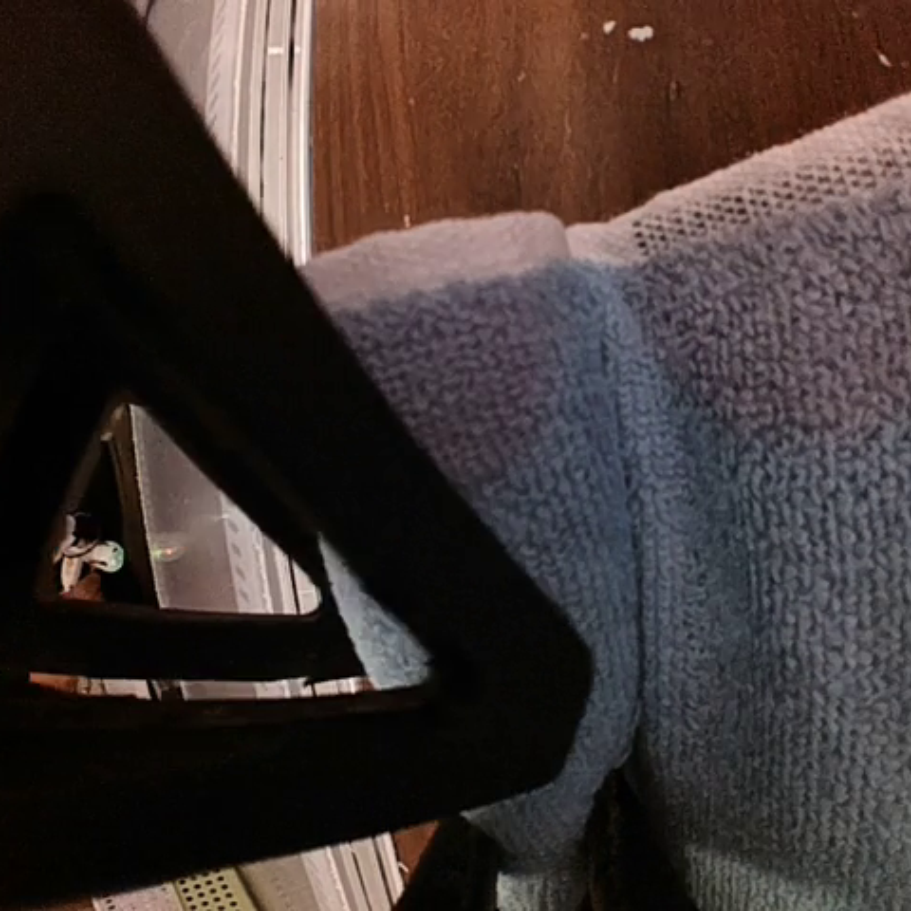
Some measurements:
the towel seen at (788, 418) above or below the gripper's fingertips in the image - Above.
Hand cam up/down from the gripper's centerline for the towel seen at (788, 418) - Up.
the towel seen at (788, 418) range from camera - 0.061 m.
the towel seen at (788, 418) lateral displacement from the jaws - 0.024 m to the right.
